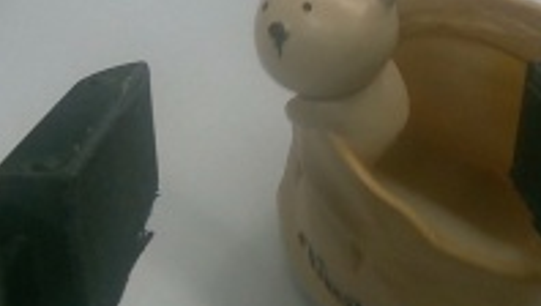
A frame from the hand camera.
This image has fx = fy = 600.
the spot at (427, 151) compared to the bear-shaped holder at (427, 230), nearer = The bear-shaped holder at (427, 230)
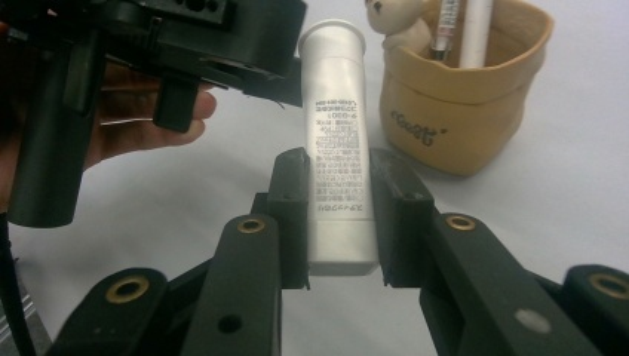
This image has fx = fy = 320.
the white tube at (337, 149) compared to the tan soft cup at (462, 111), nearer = The white tube
